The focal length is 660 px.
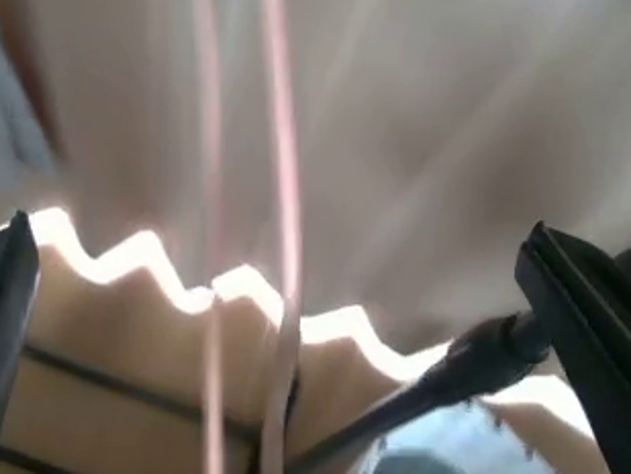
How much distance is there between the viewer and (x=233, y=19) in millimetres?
582

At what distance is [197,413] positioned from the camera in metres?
0.991

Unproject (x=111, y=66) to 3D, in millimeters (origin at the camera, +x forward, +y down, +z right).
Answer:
(665, -171, -206)

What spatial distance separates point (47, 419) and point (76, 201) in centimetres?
32.7

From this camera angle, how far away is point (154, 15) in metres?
0.589

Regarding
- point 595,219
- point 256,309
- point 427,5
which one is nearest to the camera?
point 427,5

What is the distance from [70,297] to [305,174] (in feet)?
1.538

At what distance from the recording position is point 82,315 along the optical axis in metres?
1.005

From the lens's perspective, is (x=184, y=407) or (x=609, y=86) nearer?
(x=609, y=86)

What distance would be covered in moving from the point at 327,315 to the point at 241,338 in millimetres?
149

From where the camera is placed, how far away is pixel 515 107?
62.7 centimetres

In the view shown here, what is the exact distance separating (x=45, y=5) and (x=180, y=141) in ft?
0.698

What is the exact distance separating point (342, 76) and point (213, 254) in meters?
0.463

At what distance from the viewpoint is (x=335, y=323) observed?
1105mm

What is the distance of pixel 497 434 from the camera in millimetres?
694

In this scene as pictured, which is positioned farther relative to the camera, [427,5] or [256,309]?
[256,309]

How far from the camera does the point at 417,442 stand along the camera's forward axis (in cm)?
78.8

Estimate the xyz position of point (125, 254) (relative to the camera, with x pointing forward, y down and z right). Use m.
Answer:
(1.055, 0.029, -0.306)

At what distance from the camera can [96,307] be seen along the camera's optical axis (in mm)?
1015

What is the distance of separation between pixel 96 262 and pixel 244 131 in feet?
1.449

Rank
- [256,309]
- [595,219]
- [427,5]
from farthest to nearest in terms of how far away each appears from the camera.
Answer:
[256,309] → [595,219] → [427,5]

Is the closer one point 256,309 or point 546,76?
point 546,76

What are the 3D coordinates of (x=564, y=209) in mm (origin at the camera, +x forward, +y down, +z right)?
(744, -27, 260)
